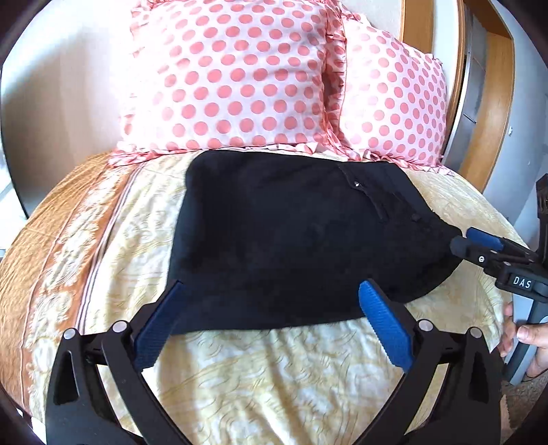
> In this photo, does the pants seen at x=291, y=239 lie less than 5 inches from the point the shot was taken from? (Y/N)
N
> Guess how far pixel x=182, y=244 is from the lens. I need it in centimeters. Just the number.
16.2
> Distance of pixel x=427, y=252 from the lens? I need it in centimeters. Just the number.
16.4
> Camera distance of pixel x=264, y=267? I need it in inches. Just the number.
6.4
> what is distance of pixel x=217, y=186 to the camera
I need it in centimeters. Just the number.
22.1
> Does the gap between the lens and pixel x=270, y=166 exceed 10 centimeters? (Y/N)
Y
